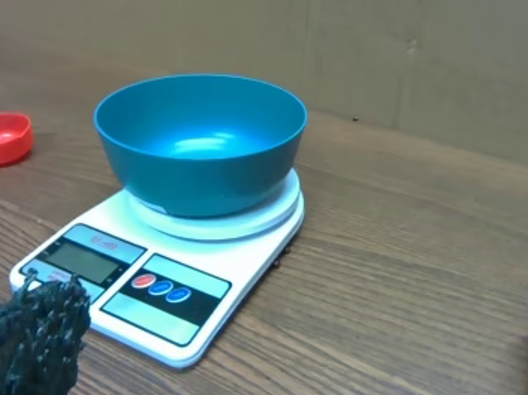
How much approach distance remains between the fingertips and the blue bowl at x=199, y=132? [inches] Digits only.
13.6
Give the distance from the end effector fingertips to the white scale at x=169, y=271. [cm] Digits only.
27.6
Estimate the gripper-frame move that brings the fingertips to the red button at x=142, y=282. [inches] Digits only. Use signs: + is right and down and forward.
(-5.0, 6.3, 7.2)
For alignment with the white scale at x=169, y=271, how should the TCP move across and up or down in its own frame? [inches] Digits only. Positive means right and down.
(-4.4, 6.3)
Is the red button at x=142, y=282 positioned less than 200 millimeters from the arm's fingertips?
no
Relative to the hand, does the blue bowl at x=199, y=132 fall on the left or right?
left
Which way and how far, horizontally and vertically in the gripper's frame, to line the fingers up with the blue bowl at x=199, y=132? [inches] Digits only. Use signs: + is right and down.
(-4.8, 4.8)
